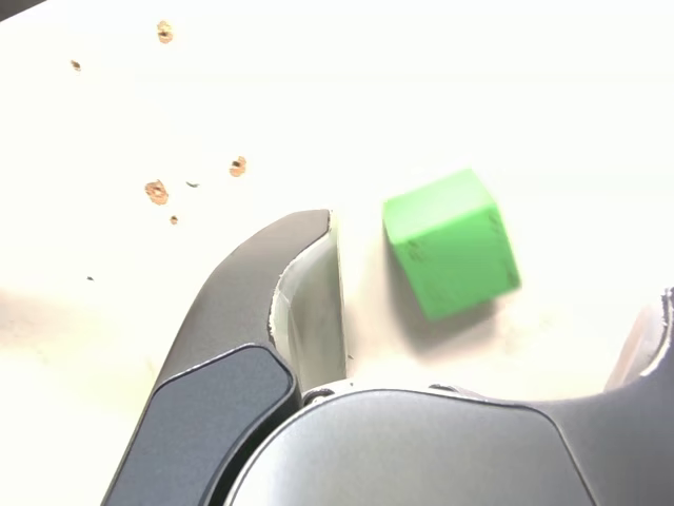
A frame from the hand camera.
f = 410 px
<question>How far away does the point at (x=362, y=348) sit from the point where this was shot? No need to be exact.</question>
<answer>About 22 centimetres.</answer>
<question>How far back from the point at (x=252, y=487) is the point at (x=582, y=271) along the optical axis? No need to be exact.</question>
<answer>15 centimetres.</answer>
<question>need distance the point at (x=23, y=224) to the point at (x=582, y=271)
No need to be exact.</question>
<answer>~27 centimetres</answer>
<question>Does the point at (x=268, y=257) sit beyond the 5.6 centimetres mark from the camera? True or false?</question>
<answer>True.</answer>
<question>Please tell me the depth of the point at (x=23, y=224) as seen from the camera. No need to be exact.</question>
<answer>Approximately 19 centimetres.</answer>
<question>What's the depth of the point at (x=95, y=302) in this frame? No need to be exact.</question>
<answer>21 centimetres or so.</answer>
<question>What's the camera depth reading for the point at (x=559, y=374)? No need to be exact.</question>
<answer>Approximately 23 centimetres.</answer>
